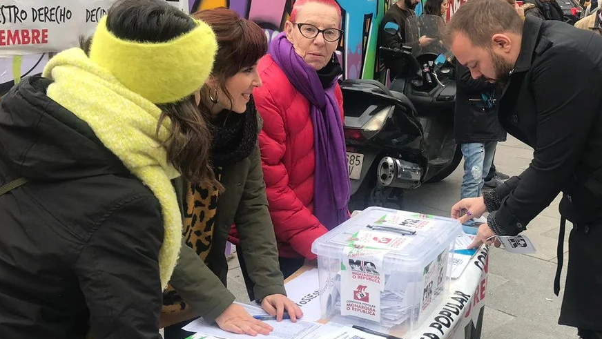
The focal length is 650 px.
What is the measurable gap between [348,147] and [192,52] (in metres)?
3.42

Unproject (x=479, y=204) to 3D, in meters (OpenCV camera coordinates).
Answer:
(0.67, 0.13, 2.41)

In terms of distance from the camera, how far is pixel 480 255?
2.50 metres

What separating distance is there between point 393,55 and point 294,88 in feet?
13.7

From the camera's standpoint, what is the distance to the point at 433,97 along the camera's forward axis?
5857 mm

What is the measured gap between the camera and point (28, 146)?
1197 millimetres

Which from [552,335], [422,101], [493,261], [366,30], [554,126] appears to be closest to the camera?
[554,126]

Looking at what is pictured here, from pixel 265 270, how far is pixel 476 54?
987 millimetres

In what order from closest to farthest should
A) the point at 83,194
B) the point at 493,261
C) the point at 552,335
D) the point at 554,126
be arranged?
the point at 83,194, the point at 554,126, the point at 552,335, the point at 493,261

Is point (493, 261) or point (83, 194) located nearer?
point (83, 194)

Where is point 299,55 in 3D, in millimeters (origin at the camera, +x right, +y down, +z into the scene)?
(-6, -432, 2477)

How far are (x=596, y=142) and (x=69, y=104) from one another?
5.21 ft

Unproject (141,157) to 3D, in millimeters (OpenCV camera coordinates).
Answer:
(-299, -23, 1226)

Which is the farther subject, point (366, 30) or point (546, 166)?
point (366, 30)

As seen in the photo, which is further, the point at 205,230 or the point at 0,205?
the point at 205,230

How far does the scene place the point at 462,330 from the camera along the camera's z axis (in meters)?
2.33

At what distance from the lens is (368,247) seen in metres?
1.94

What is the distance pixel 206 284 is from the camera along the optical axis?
1878 mm

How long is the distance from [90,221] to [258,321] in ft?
2.86

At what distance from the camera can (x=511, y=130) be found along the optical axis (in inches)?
86.9

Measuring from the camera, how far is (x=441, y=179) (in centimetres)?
664

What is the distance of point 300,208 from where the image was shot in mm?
2459

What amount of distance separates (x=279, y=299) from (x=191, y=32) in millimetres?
1034
